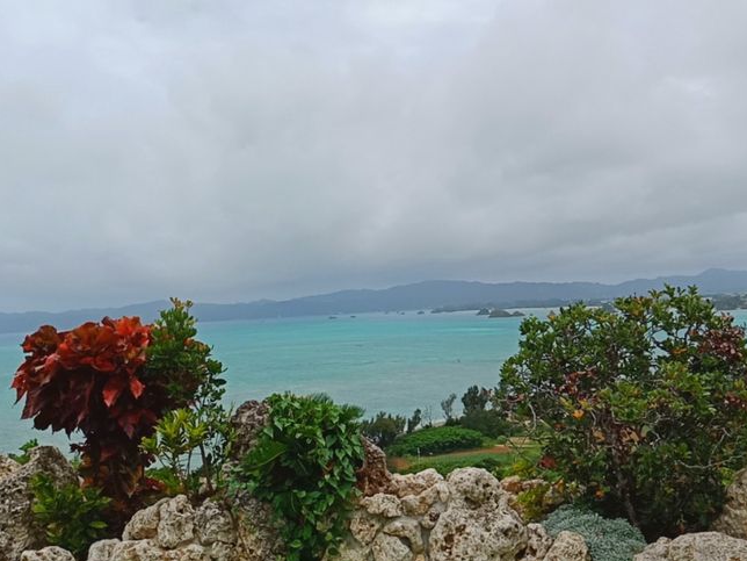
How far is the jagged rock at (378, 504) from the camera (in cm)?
363.5
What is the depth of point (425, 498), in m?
3.658
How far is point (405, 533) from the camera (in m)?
3.604
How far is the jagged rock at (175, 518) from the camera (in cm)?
370.7
